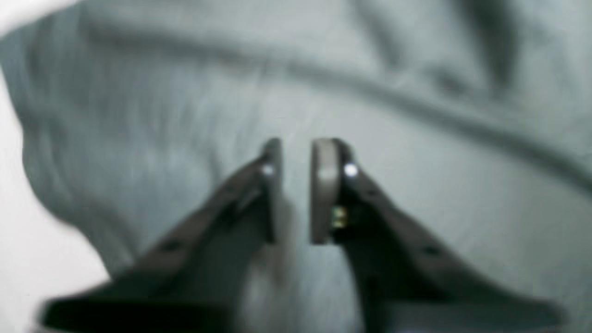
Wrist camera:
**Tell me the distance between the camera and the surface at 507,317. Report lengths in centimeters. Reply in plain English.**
The distance from the camera to the surface at 507,317 is 4.0 centimeters.

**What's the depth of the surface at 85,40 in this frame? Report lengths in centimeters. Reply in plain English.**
The surface at 85,40 is at a depth of 19.4 centimeters.

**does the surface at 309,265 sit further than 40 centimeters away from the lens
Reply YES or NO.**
NO.

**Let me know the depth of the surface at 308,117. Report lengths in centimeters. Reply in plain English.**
Along the camera's viewing axis, the surface at 308,117 is 21.0 centimeters out.

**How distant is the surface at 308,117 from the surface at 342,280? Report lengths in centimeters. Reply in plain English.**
Measured in 3D, the distance from the surface at 342,280 to the surface at 308,117 is 13.7 centimeters.

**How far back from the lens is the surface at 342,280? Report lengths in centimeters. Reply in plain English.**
Relative to the camera, the surface at 342,280 sits at a depth of 20.6 centimeters.

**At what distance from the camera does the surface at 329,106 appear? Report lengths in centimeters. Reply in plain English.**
The range from the camera to the surface at 329,106 is 21.3 centimeters.

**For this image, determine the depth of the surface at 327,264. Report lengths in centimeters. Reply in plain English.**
The range from the camera to the surface at 327,264 is 20.6 centimeters.

